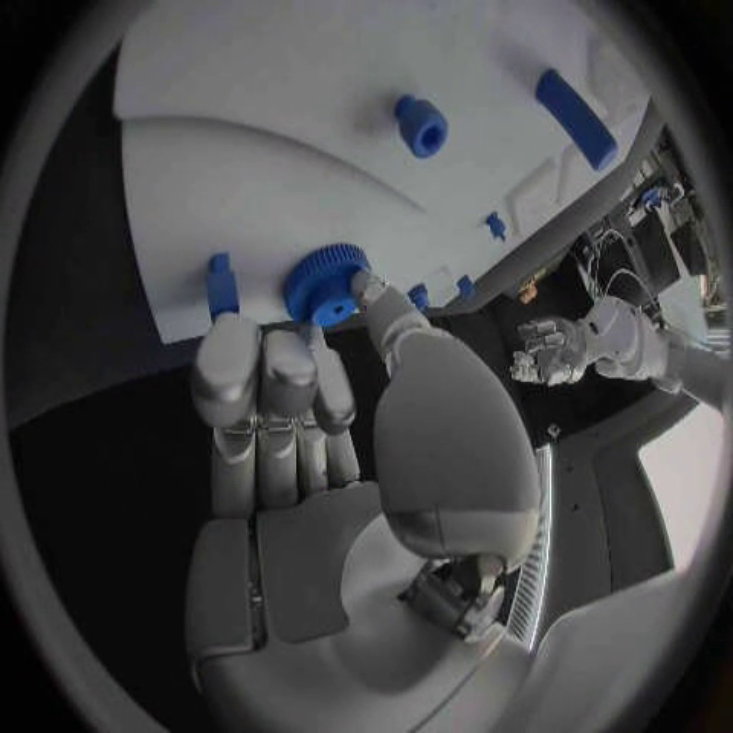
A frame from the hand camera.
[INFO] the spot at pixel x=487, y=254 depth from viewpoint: 22 cm.
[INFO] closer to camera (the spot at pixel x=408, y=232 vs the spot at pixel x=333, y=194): The spot at pixel x=333, y=194.
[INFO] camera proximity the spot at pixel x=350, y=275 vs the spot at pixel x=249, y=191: The spot at pixel x=249, y=191.
